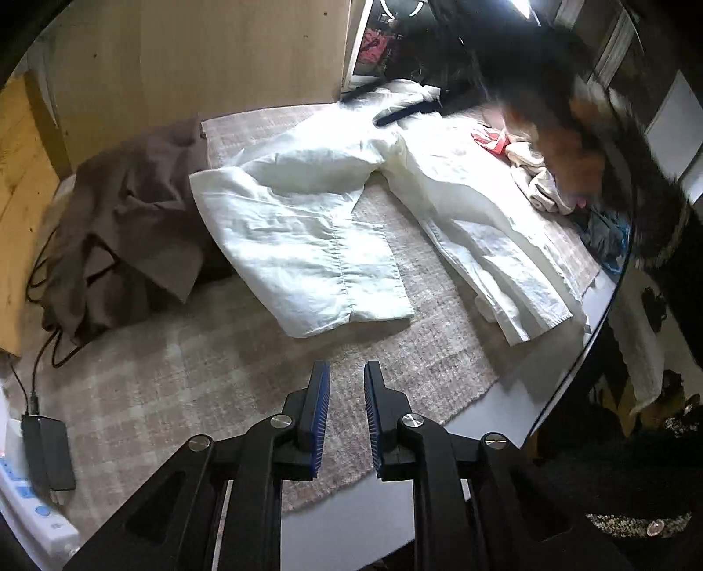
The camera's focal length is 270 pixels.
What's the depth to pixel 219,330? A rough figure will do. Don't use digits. Twenty centimetres.
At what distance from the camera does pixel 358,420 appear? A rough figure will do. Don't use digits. Eighteen centimetres.
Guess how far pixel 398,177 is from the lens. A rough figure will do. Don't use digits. Thirty-two centimetres.
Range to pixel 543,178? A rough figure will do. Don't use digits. Forty centimetres.
